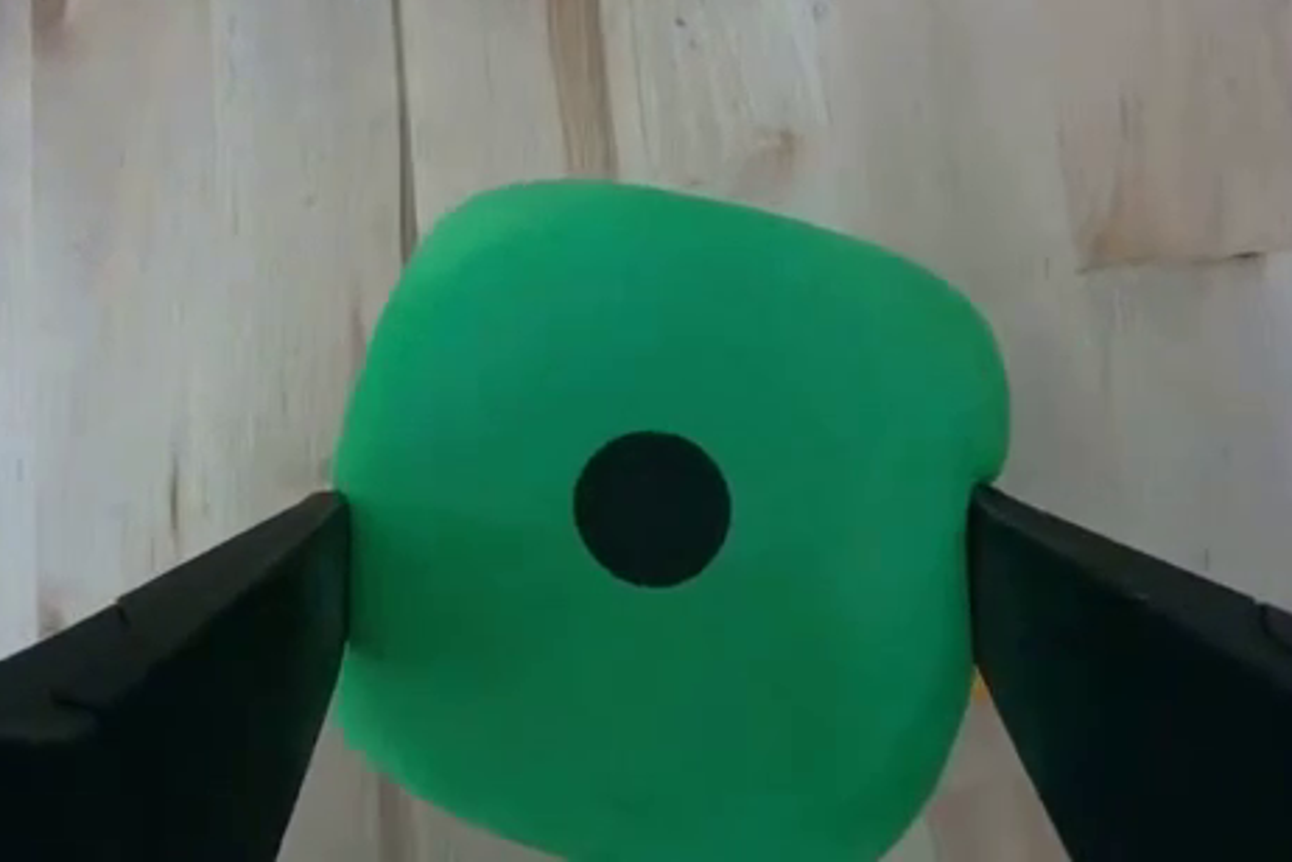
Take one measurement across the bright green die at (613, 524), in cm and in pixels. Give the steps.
True size: about 6.9 cm
Edge pixels: (339, 482), (964, 578)
Apparent size = sqrt((964 - 339)^2 + (578 - 482)^2) = 632 px
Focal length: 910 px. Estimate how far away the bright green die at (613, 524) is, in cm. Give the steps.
Distance = focal length * true size / apparent size = 910 * 6.9 / 632 = 9.9 cm
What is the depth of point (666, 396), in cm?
9.8
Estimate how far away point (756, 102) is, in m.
0.17
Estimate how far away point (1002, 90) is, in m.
0.17
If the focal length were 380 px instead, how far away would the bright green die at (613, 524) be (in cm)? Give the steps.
Distance = focal length * true size / apparent size = 380 * 6.9 / 632 = 4.1 cm
